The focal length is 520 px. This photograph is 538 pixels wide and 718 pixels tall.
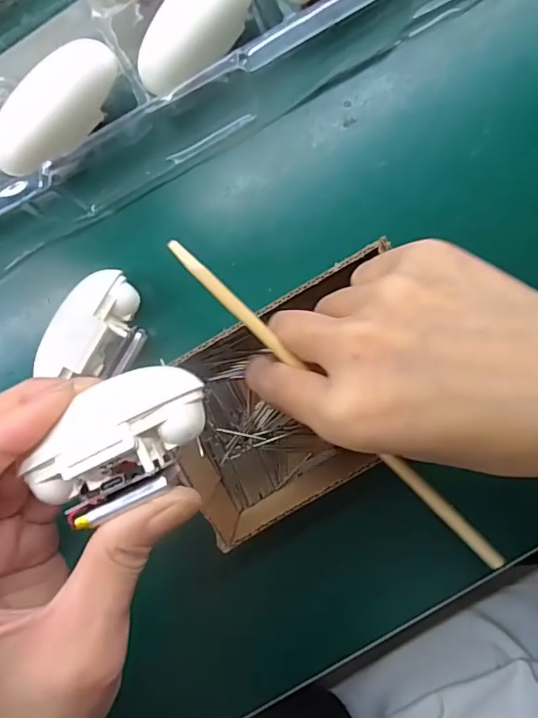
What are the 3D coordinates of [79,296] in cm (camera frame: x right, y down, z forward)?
(-8.4, -2.8, 23.4)

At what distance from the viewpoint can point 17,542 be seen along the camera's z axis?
190mm

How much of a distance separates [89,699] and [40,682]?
0.015 m

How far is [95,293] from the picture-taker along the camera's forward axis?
0.234m

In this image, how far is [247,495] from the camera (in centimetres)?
25.3

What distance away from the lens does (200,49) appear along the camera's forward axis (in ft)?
0.708

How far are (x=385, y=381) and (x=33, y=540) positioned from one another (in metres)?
0.140

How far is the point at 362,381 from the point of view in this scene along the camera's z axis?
0.531ft

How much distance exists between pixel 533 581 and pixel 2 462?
34.3cm

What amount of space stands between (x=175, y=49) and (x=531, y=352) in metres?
0.182

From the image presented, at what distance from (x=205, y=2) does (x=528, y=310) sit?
0.571 feet

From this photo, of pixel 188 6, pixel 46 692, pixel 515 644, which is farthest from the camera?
pixel 515 644

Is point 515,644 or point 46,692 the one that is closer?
point 46,692

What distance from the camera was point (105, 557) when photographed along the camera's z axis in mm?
167

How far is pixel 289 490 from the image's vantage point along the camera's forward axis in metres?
0.255

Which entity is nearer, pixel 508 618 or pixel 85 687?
pixel 85 687

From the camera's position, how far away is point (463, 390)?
0.509 feet

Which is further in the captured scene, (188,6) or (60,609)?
(188,6)

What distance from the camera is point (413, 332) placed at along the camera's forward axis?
0.529 ft

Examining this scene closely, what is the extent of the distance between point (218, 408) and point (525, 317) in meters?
0.144

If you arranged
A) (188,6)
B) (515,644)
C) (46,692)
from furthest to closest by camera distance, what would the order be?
(515,644)
(188,6)
(46,692)

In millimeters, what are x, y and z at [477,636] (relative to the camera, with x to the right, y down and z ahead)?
(134, 178, 340)

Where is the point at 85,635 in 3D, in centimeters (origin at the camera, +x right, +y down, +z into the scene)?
(-5.4, 8.2, 16.0)
